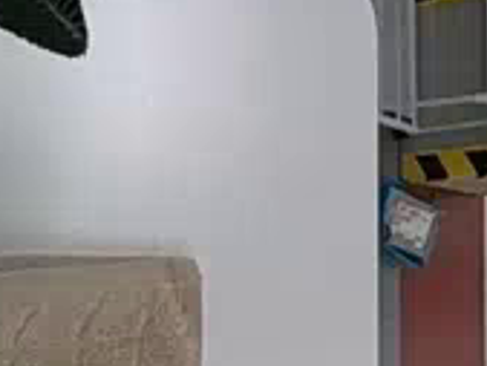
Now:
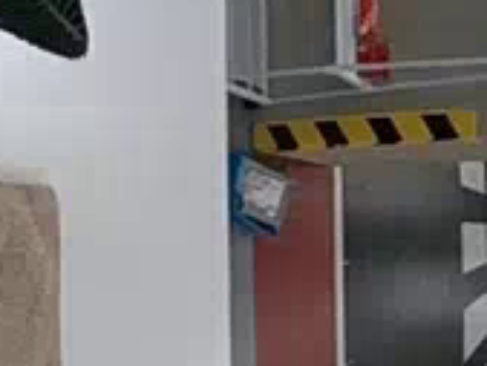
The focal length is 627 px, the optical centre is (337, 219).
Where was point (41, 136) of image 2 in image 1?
[185, 205]
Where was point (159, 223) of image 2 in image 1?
[304, 287]
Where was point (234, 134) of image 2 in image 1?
[384, 165]
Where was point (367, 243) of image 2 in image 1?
out of view
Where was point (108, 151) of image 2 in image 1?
[252, 215]
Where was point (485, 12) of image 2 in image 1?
out of view
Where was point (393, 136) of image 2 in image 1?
out of view
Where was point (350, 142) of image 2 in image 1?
out of view
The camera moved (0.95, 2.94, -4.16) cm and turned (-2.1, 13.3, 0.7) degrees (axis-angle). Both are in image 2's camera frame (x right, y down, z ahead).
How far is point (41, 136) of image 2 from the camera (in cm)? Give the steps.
Match in image 1: (185, 205)
Lens distortion: small
Without the rotation = (185, 205) rotated by (2.1, -13.3, -0.7) degrees = (18, 183)
Disparity in y = 183 - 136 = 47 px
Pixels from centre = 183 - 219 = -36 px
Depth = (focal length · move down - pixels from centre · move ahead) / disparity = (627 · 2.94 - (-36) · (-4.16)) / 47 = (1843.38 - 149.76) / 47 = 1693.62 / 47 = 36.0 cm
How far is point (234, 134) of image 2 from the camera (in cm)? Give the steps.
Match in image 1: (384, 165)
Lens distortion: small
Without the rotation = (384, 165) rotated by (2.1, -13.3, -0.7) degrees = (237, 141)
Disparity in y = 141 - 134 = 7 px, too small to triangulate
Estimated depth ≈ 215.8 cm
